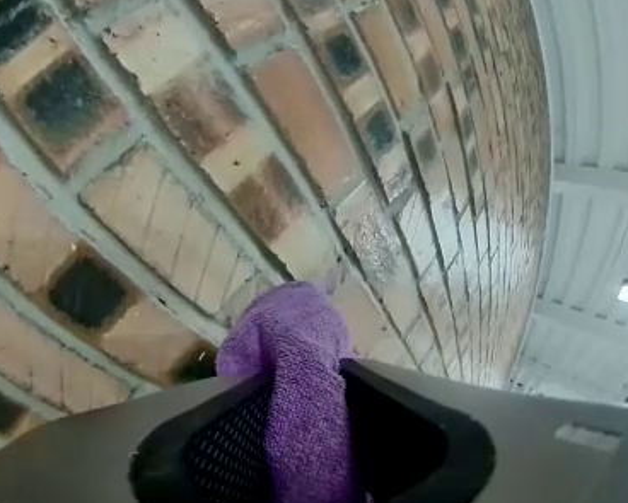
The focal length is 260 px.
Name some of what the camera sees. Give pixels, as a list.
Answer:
- fabric [302,404]

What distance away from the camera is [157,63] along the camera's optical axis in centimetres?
10.5

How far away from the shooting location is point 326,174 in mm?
194

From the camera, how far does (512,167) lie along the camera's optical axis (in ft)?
1.722

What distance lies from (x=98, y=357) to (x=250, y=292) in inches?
4.35

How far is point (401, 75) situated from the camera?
0.711 ft

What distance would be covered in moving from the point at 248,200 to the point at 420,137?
8.22 inches

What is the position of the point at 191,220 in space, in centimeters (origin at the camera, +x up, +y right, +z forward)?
(1.8, -7.3, 14.3)

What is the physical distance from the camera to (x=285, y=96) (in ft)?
0.510

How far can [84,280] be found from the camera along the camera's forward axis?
0.113 metres

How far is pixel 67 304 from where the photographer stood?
0.109 meters

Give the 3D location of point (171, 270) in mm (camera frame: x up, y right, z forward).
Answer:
(-13, -86, 143)

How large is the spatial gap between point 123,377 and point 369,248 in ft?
0.750

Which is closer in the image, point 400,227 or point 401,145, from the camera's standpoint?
point 401,145

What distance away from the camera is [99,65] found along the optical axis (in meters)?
0.087

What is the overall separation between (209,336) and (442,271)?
34.0 cm

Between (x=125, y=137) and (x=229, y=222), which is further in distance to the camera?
(x=229, y=222)

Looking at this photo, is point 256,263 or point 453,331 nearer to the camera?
point 256,263
